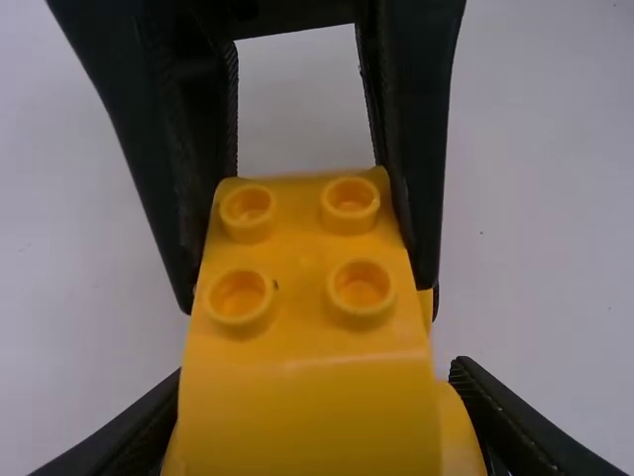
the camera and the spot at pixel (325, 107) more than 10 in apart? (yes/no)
No

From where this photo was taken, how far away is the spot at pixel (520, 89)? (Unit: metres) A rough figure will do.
0.19 m

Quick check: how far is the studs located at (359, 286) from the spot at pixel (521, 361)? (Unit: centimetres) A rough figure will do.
7 cm

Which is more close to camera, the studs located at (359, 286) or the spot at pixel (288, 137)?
The studs located at (359, 286)

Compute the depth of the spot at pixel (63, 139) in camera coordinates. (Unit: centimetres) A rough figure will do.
18 cm

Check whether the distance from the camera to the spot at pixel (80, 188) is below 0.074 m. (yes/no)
No

